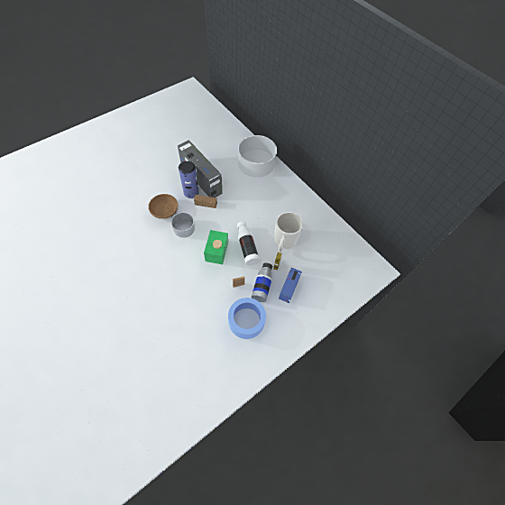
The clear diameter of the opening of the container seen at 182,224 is 68 mm.
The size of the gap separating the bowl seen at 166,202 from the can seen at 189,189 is 40 mm.
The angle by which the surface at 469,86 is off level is 90°.
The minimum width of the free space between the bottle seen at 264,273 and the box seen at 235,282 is 30 mm.
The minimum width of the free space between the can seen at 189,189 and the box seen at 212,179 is 13 mm.
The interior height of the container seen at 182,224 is 37 mm.
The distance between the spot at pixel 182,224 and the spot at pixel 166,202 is 109 mm.
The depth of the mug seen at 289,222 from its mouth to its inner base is 86 mm.
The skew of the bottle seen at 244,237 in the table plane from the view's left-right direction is 75°.
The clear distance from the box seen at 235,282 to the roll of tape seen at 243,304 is 57 mm.
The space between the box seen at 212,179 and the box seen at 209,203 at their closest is 11 mm.
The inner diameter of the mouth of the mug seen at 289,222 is 74 mm.
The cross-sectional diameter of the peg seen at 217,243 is 28 mm.
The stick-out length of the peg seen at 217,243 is 6 mm.
